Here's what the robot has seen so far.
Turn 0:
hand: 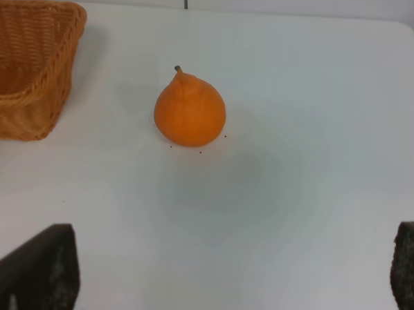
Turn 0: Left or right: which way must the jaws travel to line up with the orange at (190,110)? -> Left
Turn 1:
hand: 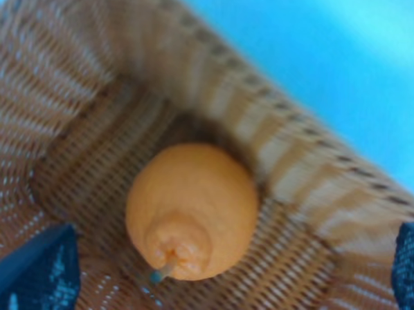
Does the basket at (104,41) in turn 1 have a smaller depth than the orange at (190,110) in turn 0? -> Yes
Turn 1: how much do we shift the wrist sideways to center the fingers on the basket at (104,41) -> 7.8 cm to the left
